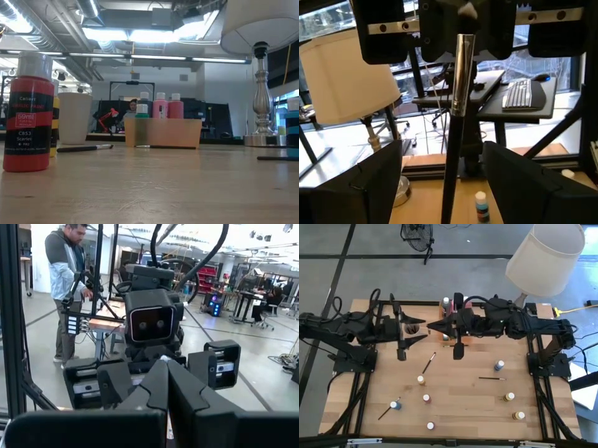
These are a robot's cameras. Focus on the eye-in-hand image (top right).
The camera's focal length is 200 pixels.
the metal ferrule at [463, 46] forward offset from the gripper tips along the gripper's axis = 0.6 cm
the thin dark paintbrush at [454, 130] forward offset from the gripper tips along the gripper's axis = 0.7 cm
